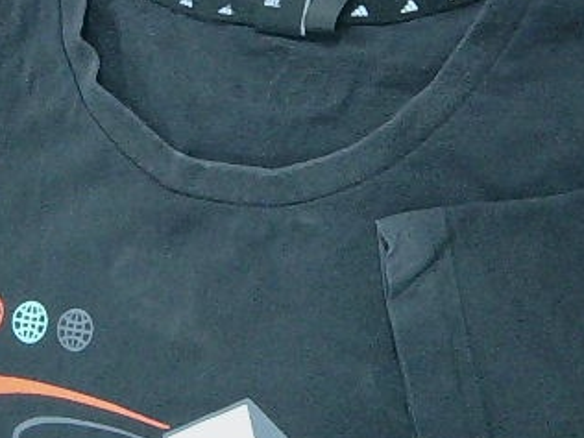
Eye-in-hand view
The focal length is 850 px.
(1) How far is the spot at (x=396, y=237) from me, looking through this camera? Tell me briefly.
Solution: Looks like 0.322 m.
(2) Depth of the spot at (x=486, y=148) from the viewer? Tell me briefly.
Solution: Somewhere near 0.319 m.
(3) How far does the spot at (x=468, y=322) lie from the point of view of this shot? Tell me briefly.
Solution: Its depth is about 0.310 m.
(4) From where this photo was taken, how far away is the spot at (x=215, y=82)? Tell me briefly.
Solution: About 0.357 m from the camera.
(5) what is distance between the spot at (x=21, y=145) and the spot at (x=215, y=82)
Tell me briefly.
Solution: That's roughly 0.097 m.
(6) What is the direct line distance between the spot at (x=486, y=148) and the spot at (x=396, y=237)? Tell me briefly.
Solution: About 0.046 m.
